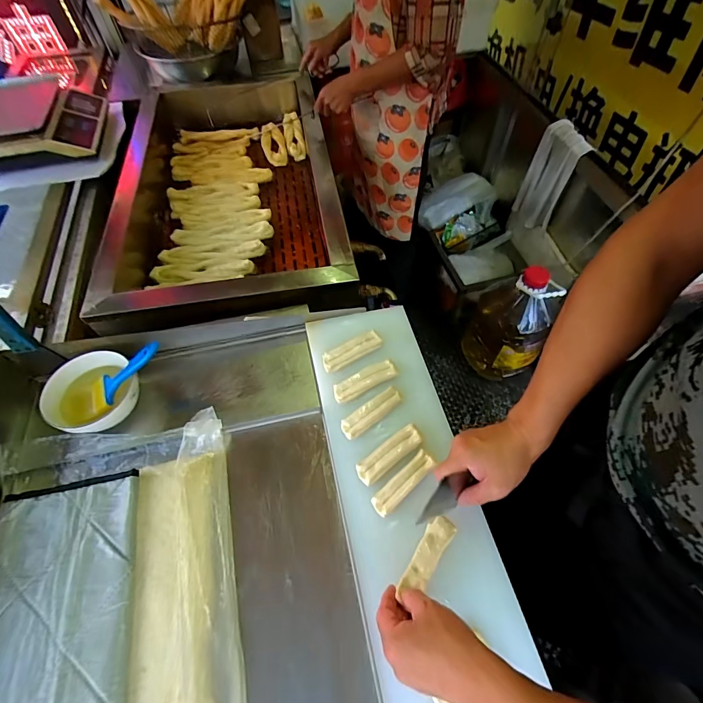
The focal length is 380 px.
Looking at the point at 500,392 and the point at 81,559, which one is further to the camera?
the point at 500,392

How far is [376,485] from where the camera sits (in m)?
0.529

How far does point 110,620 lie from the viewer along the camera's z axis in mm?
430

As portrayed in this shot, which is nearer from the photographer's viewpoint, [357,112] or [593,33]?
[357,112]

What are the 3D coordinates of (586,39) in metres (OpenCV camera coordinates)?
(0.866, -1.147, 1.393)

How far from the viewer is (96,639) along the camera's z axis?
41.9 centimetres

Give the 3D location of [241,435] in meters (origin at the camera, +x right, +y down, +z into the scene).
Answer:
(-0.172, 0.130, 0.591)

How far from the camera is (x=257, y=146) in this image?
1226 millimetres

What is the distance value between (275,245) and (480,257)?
0.936 m

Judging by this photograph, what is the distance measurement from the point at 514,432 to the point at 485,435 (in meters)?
0.033

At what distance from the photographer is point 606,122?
1486 mm

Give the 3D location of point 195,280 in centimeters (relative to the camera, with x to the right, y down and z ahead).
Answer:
(-38.1, -17.3, 92.8)

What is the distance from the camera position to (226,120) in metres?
1.286

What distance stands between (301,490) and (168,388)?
32.3cm

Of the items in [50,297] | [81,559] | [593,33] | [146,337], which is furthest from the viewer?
[593,33]

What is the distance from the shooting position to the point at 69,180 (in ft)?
3.259

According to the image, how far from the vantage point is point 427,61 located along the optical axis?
2.931 ft

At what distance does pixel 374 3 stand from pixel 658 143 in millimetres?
1107

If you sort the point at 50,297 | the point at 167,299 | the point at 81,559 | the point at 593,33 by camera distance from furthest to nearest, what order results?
the point at 593,33 → the point at 50,297 → the point at 167,299 → the point at 81,559

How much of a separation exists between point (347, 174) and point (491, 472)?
5.462 ft

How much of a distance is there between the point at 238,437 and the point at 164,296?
1.140 ft

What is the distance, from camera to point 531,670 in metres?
0.412

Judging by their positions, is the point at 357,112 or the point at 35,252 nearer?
the point at 35,252
